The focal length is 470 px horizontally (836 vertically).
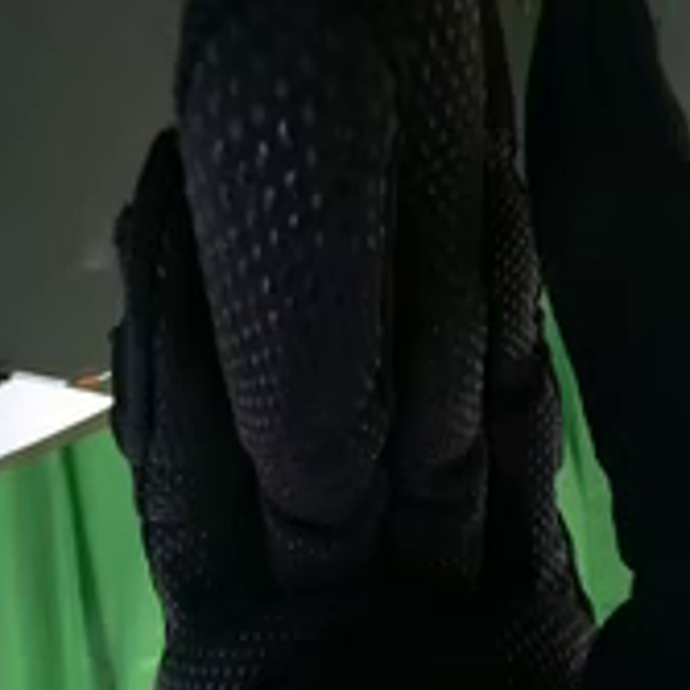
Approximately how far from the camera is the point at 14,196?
158mm

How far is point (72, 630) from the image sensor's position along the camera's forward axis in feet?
4.270

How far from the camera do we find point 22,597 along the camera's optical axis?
4.270 ft

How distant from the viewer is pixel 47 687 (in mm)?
1300

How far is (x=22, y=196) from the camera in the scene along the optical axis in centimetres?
15.9

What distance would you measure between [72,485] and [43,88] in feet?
4.603

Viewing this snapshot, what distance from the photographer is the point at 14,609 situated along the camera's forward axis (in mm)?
1298

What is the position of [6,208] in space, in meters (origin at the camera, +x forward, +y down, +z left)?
(0.161, -0.026, 0.113)

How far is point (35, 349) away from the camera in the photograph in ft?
0.809

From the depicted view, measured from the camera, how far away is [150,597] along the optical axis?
128.8 centimetres

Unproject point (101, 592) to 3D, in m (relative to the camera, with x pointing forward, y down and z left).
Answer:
(1.306, 0.378, 0.661)

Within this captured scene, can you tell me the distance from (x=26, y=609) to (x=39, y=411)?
1.224 meters

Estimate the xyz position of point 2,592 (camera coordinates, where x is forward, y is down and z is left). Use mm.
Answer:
(1302, 374, 919)

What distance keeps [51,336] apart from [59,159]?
4.36 inches

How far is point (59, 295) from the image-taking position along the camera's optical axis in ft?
0.705

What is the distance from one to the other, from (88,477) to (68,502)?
6.5 centimetres
